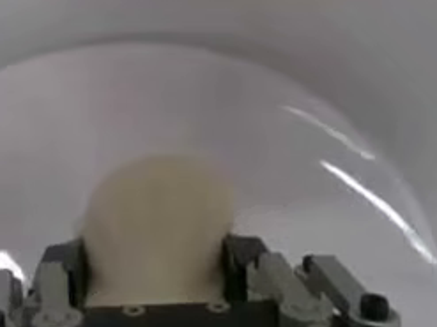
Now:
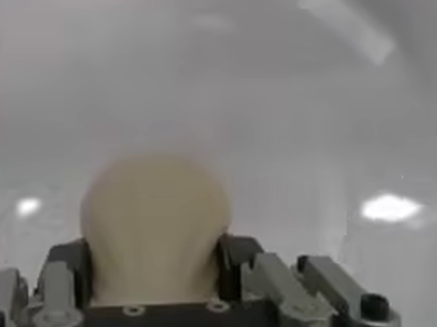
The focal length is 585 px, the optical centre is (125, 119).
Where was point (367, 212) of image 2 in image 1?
out of view
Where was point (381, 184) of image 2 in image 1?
hidden
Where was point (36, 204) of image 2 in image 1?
out of view
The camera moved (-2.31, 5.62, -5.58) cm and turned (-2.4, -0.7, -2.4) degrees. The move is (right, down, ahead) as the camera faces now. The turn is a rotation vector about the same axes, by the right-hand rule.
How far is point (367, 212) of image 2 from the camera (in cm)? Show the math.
Same point in image 1: out of view, so can't triangulate
Depth ≈ 35.0 cm
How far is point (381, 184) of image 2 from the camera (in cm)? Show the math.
Same point in image 1: hidden, so can't triangulate
Depth ≈ 34.9 cm
